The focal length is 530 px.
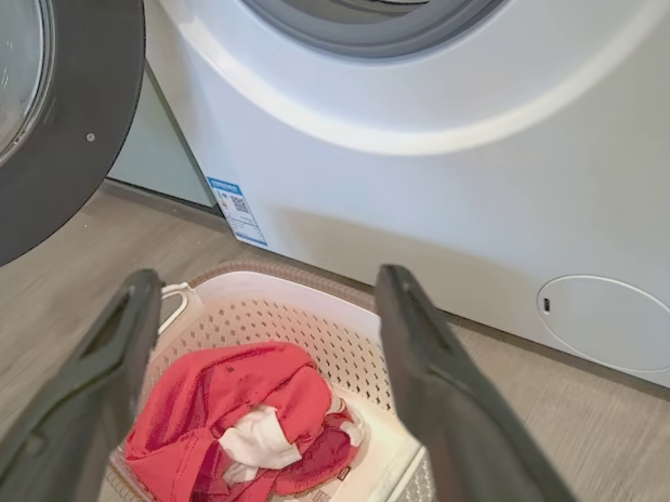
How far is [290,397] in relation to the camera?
1.529 feet

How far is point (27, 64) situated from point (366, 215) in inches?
13.54

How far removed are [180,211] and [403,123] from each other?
546 mm

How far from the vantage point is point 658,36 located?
285mm

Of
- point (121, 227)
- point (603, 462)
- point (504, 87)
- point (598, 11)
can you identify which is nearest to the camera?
point (598, 11)

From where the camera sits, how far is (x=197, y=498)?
412mm

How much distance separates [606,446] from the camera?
19.27 inches

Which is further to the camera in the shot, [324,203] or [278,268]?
[324,203]

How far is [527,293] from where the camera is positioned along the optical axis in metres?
0.493

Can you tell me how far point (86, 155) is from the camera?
489mm

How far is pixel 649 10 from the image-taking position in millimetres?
284

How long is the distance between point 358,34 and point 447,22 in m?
0.076

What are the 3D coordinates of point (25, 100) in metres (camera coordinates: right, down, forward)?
(-0.272, -0.132, 0.425)

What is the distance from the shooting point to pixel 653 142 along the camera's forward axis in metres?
0.330

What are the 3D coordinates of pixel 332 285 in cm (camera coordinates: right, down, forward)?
(-0.3, 2.9, 47.1)

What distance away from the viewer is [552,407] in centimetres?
52.2

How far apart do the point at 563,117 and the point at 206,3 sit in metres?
0.325

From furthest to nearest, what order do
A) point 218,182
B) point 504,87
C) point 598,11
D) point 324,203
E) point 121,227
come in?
point 121,227
point 218,182
point 324,203
point 504,87
point 598,11

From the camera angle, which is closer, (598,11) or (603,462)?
(598,11)

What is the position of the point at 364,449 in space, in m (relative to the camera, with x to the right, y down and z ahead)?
(0.024, 0.180, 0.514)

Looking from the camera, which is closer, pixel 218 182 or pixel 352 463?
pixel 352 463

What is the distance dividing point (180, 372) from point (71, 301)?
1.325 feet

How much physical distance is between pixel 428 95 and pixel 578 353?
10.73 inches
